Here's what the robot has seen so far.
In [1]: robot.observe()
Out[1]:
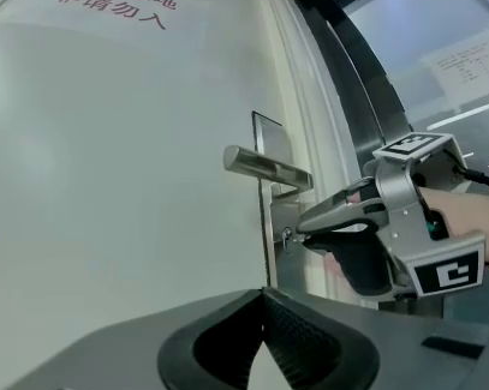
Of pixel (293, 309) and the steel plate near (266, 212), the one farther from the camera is the steel plate near (266, 212).
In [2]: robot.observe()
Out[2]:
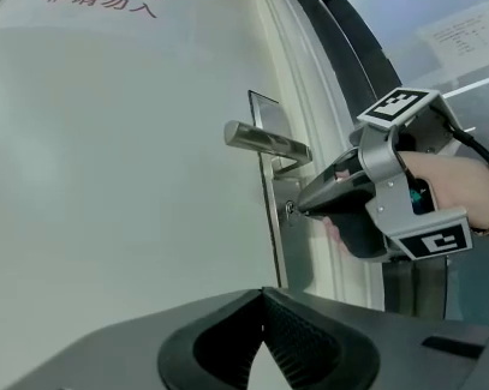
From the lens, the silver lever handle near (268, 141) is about 17 centimetres away.
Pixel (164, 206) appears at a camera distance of 17 centimetres.
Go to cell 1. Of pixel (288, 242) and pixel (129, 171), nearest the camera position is pixel (129, 171).
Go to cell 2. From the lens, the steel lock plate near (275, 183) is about 25 centimetres away.
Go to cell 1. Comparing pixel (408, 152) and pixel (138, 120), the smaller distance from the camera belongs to pixel (408, 152).
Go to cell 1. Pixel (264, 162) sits 16 centimetres from the camera.
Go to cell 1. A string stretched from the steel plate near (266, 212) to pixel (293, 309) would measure 16 centimetres.
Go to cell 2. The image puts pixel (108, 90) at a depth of 15 centimetres.
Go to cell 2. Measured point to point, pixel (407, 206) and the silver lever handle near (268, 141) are 13 centimetres apart.
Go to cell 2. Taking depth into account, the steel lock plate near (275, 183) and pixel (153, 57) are 23 centimetres apart.
